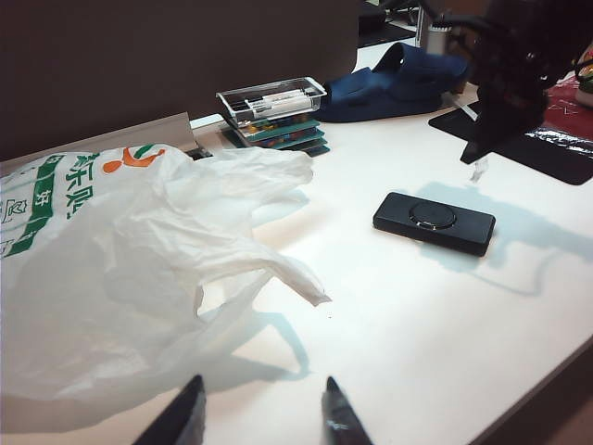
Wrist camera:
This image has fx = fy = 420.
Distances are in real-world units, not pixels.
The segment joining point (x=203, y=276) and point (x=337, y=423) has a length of 21.7 cm.
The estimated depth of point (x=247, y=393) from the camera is 37.4 cm.
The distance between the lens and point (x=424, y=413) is 35.1 cm.
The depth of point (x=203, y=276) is 28.5 cm.
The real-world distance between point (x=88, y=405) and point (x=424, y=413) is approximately 29.1 cm.
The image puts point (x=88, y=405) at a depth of 37.2 cm.
